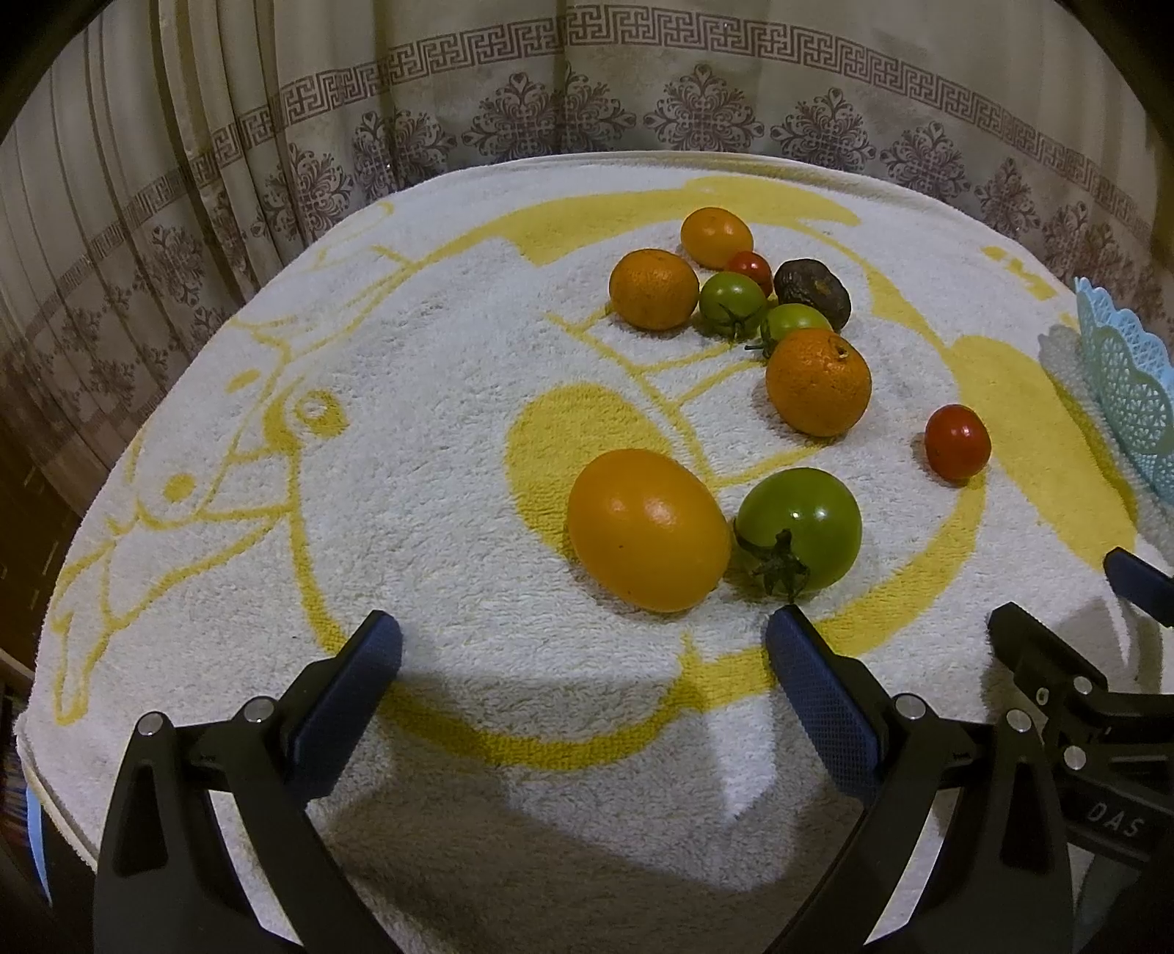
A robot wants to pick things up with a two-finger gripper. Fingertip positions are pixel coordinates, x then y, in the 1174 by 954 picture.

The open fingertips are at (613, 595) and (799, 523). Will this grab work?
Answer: No

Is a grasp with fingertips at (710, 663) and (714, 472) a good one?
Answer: Yes

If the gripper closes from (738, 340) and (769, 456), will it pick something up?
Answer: No

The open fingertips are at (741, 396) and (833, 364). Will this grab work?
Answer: Yes

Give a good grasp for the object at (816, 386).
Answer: [[743, 380], [874, 401]]

